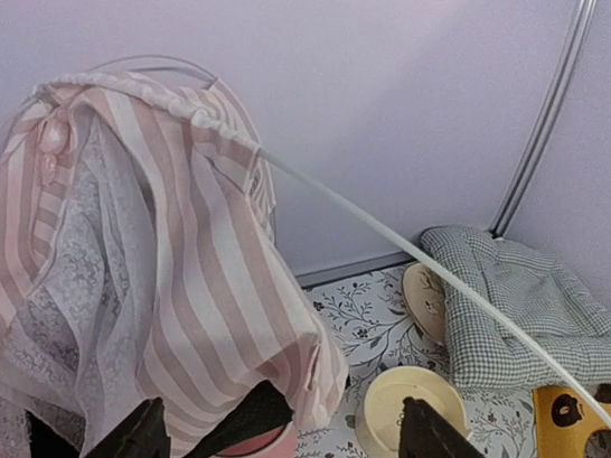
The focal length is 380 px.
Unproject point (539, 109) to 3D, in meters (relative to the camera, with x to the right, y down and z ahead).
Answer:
(0.479, -0.240, 0.652)

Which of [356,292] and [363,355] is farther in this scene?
[356,292]

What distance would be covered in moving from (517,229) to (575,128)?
272 millimetres

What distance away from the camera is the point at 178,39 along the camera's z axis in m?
0.314

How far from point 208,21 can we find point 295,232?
1.009 feet

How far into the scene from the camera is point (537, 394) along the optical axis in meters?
0.449

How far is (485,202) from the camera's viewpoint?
74.6 centimetres

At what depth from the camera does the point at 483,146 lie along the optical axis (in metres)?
0.628

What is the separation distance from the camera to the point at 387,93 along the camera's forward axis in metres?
0.464

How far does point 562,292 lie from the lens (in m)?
0.588

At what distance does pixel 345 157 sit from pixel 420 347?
0.283m

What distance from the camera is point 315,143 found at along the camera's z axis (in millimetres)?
462

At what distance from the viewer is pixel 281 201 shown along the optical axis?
1.609 ft

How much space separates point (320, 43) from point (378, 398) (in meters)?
0.409

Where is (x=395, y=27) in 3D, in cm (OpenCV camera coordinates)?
(11.1, -24.1, 40.8)

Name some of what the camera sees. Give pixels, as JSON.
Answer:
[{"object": "tent", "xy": [186, 278]}, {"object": "thin white pole", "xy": [454, 283]}]

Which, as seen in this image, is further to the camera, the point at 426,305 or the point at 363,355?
the point at 426,305

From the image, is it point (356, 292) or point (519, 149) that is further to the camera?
point (519, 149)
